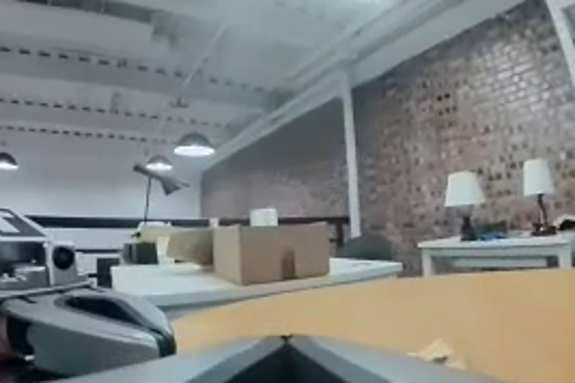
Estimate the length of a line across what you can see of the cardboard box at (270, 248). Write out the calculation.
Actual size ≈ 12.5 cm
Opposite edges: (270, 227), (272, 281)
Size in the image = √((272 - 270)² + (281 - 227)²) = 54 px
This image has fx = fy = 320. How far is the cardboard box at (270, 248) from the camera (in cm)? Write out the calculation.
Distance from the camera = focal length · actual size / size in the image = 320 · 12.5 / 54 = 74.1 cm
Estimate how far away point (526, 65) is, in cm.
186.0
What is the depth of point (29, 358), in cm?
12.6
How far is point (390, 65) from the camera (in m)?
2.906
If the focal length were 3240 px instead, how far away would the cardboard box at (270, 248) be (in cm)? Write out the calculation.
Distance from the camera = focal length · actual size / size in the image = 3240 · 12.5 / 54 = 750.0 cm
